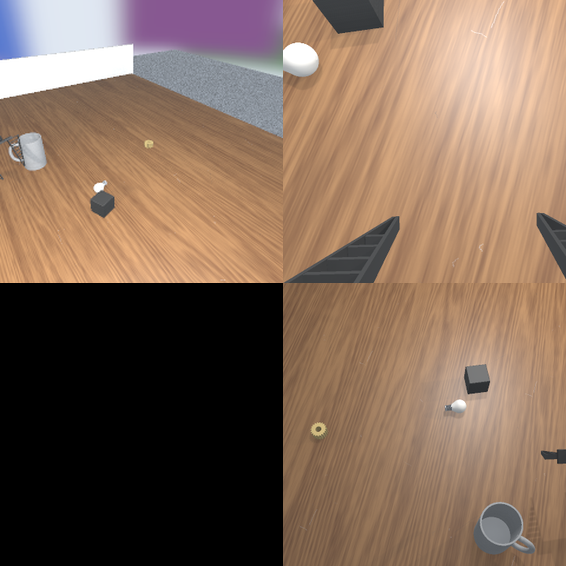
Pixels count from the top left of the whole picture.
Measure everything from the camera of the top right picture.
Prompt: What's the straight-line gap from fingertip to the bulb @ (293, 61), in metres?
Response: 0.225m

